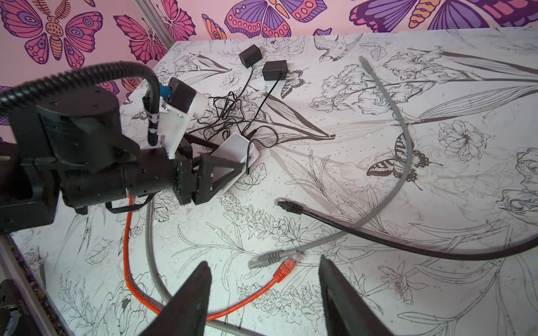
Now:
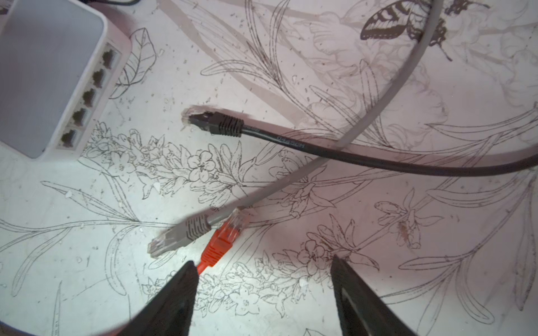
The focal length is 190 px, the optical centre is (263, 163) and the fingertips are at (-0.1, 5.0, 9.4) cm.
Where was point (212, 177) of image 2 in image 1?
[284, 234]
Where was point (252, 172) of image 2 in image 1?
[305, 234]
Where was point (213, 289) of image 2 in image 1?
[275, 299]
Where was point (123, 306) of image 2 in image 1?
[226, 298]
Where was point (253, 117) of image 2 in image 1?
[308, 206]
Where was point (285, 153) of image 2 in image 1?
[324, 227]
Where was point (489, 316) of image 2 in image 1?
out of view
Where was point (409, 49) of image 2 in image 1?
[395, 182]
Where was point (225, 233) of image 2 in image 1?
[288, 262]
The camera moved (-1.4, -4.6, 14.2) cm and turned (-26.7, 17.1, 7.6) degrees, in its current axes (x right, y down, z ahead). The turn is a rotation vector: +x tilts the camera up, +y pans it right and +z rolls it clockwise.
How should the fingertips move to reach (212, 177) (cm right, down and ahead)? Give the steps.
Match in image 1: (284, 234)
Lens distortion: small, but non-square pixels can throw off triangulation
Depth: about 14.0 cm
Right of the camera = (x - centre x) * depth / focal length = (212 - 263) * 14.0 / 190 = -3.8 cm
Down from the camera = (y - centre y) * depth / focal length = (177 - 163) * 14.0 / 190 = 1.0 cm
Offset = (right, down, depth) - fingertips = (-3.8, 1.0, 14.0) - (-0.1, 5.0, 9.4) = (-3.7, -4.0, 4.6) cm
Would closing now pinch that exact spot? no
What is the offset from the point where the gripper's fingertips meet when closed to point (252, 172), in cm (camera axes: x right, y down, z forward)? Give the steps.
Match in image 1: (305, 234)
Lens distortion: small, but non-square pixels can throw off triangulation
Depth: about 13.9 cm
Right of the camera = (x - centre x) * depth / focal length = (252 - 263) * 13.9 / 190 = -0.8 cm
Down from the camera = (y - centre y) * depth / focal length = (172 - 163) * 13.9 / 190 = 0.7 cm
Offset = (right, down, depth) - fingertips = (-0.8, 0.7, 13.9) - (-0.1, 5.0, 9.4) = (-0.7, -4.3, 4.5) cm
Would closing now pinch that exact spot? no
